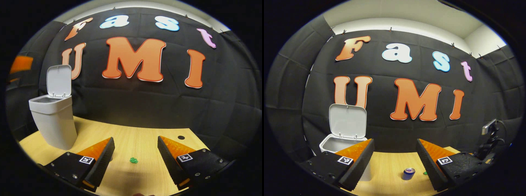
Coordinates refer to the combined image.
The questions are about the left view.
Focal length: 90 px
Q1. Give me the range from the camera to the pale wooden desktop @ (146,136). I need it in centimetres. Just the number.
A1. 54.5

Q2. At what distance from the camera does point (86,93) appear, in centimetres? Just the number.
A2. 56.9

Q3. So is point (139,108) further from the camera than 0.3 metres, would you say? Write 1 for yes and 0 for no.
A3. 1

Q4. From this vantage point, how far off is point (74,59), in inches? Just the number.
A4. 19.1

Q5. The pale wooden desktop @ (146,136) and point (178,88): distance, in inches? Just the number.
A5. 16.9

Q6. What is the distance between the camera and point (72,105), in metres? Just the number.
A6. 0.616

